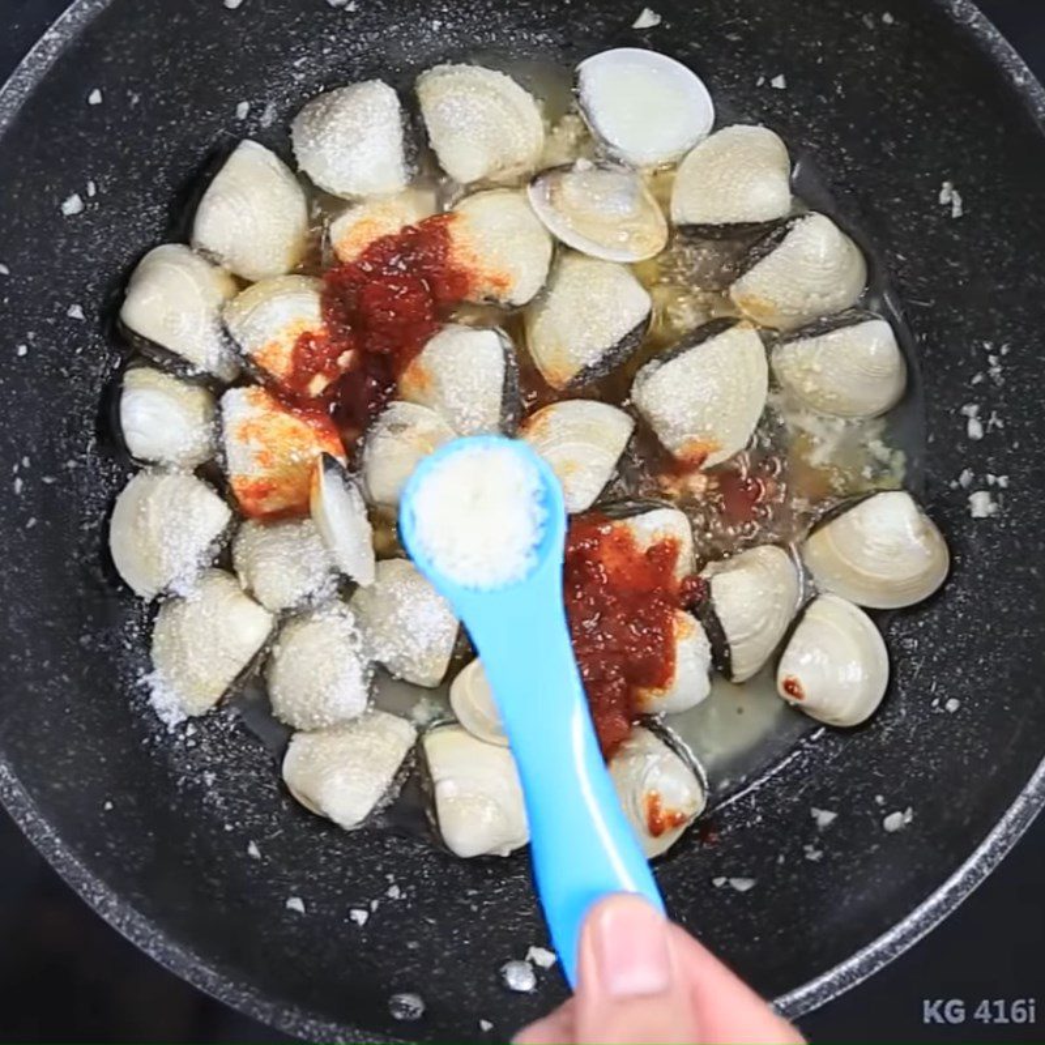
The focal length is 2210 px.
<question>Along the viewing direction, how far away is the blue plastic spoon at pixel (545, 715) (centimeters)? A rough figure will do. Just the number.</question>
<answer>46</answer>
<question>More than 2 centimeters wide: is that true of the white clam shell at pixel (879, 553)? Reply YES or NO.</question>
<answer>YES</answer>
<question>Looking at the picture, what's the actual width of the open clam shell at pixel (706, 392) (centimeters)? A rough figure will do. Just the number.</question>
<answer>4</answer>
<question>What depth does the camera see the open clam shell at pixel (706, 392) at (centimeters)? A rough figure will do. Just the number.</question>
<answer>54</answer>
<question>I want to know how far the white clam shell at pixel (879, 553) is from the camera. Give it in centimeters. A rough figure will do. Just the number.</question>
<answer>55</answer>
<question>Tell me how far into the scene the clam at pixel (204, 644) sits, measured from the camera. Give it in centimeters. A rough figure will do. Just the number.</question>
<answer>54</answer>
